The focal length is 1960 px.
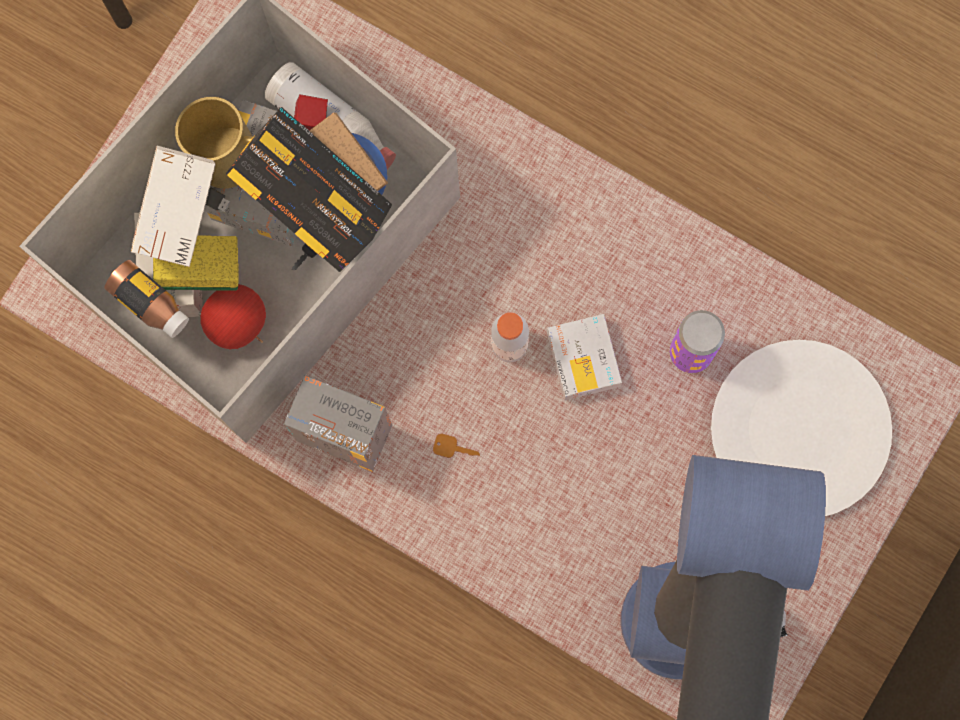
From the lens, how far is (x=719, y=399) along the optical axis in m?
2.358

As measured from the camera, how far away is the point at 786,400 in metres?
2.367

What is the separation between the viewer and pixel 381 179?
222.8cm

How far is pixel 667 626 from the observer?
2129mm

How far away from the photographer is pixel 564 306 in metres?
2.394

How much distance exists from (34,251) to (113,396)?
826 mm

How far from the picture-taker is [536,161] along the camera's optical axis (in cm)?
242.6

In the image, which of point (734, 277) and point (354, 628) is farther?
point (354, 628)

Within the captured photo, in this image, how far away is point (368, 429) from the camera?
2.218 metres

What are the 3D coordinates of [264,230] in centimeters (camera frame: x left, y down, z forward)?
(26.0, -15.6, 236.6)

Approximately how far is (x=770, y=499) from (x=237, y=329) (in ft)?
2.817

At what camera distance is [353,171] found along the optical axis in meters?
2.216

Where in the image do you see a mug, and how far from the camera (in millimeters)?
(213, 135), 2354 millimeters

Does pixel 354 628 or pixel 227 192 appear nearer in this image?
pixel 227 192

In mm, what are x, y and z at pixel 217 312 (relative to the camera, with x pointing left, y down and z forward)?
(310, -56, 2317)

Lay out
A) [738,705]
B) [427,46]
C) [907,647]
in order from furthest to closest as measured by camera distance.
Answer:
[427,46], [907,647], [738,705]

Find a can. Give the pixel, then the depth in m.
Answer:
(697, 341), 2.249 m

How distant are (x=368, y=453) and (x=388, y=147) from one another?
16.34 inches

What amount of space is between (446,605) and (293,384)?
719 millimetres
